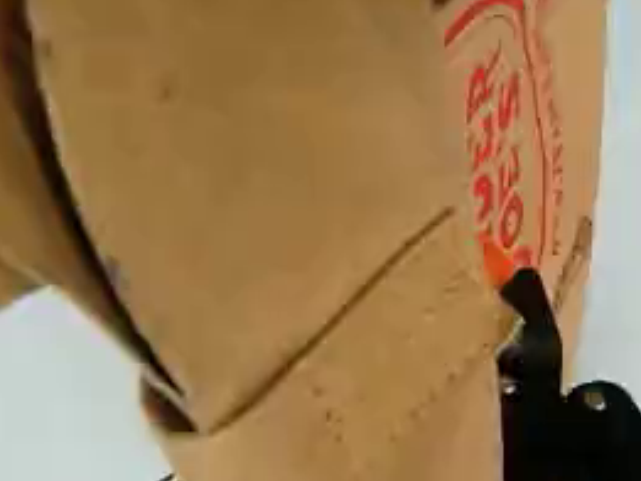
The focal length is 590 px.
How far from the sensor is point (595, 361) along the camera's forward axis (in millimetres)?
1332

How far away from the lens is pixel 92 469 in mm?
1598

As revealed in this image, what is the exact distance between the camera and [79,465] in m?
1.595

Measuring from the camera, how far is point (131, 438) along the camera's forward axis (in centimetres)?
154.4
